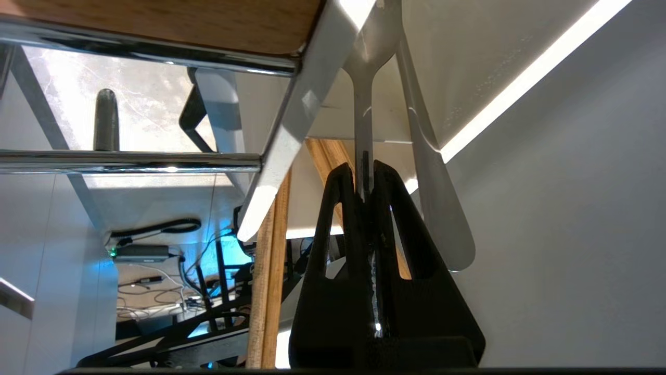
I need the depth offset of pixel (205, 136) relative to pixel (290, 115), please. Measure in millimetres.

498 millimetres

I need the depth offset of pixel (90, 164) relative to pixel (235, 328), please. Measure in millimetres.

-256 millimetres

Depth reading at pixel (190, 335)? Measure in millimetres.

367 millimetres

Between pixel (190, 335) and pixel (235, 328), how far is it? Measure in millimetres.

53 millimetres

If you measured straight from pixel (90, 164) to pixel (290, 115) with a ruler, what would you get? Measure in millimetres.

65 millimetres

